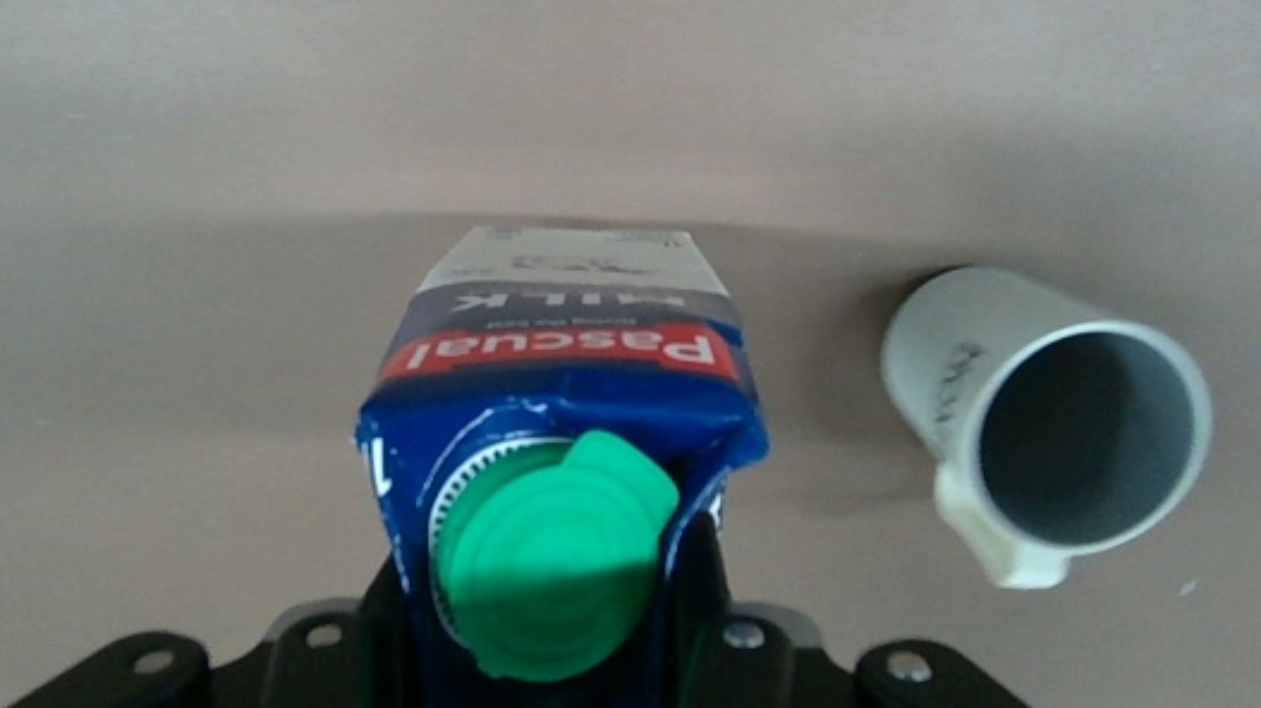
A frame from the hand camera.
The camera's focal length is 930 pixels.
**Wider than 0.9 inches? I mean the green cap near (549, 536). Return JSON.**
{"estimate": true}

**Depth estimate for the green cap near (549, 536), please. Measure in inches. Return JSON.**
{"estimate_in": 5}

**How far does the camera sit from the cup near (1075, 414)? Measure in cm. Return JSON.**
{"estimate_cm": 37}

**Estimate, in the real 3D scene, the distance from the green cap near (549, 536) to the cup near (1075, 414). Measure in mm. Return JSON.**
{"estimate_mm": 316}

